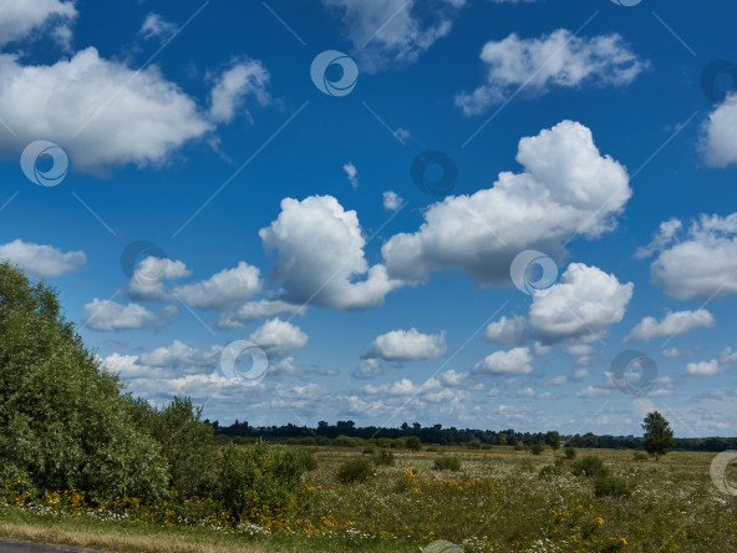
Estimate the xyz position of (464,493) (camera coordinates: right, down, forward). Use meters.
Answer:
(3.78, 8.63, 26.58)

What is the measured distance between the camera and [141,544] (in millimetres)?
11690

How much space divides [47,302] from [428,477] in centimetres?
2393

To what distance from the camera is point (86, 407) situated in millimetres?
22856

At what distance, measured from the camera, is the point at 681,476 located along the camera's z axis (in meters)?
43.5

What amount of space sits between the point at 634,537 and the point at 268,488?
387 inches

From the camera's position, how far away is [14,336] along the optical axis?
927 inches

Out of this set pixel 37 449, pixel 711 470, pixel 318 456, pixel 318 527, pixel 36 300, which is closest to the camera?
pixel 318 527

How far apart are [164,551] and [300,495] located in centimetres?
944

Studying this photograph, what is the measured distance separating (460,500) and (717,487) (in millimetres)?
18208

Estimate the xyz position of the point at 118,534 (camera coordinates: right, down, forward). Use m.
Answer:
(-4.91, 5.08, 12.61)

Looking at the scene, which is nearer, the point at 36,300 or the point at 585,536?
the point at 585,536

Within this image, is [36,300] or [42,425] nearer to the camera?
[42,425]

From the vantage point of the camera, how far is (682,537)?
18617 mm

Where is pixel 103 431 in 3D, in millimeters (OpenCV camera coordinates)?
(-9299, 5453, 22562)

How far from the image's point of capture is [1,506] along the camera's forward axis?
1736 centimetres

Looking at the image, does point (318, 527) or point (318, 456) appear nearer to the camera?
point (318, 527)

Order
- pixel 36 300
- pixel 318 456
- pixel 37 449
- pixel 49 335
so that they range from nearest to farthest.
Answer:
pixel 37 449, pixel 49 335, pixel 36 300, pixel 318 456

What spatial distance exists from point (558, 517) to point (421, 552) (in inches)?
326

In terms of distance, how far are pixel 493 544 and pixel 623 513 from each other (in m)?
11.0

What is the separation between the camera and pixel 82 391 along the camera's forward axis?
76.8ft

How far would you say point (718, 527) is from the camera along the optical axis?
20.3m

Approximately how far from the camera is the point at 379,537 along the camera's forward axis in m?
13.7
